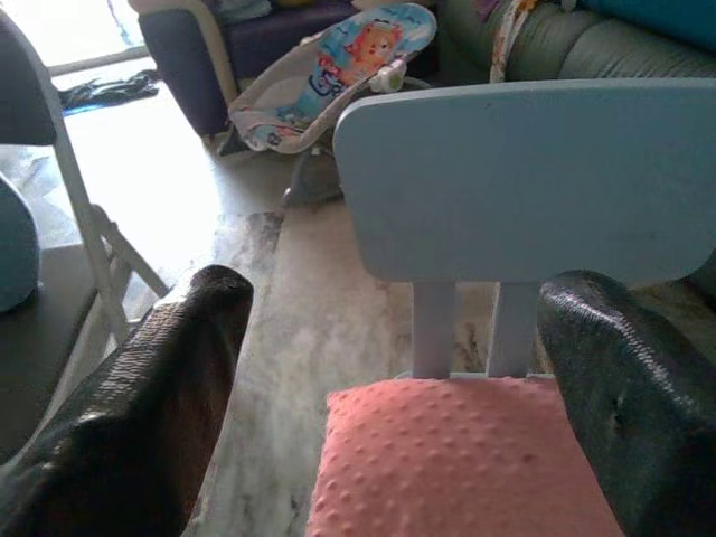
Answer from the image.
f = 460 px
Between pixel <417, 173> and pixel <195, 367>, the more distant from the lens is pixel <417, 173>.
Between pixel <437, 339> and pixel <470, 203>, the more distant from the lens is pixel <437, 339>.
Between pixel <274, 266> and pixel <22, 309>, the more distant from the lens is pixel <274, 266>.
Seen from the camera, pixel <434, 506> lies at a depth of 0.40m.
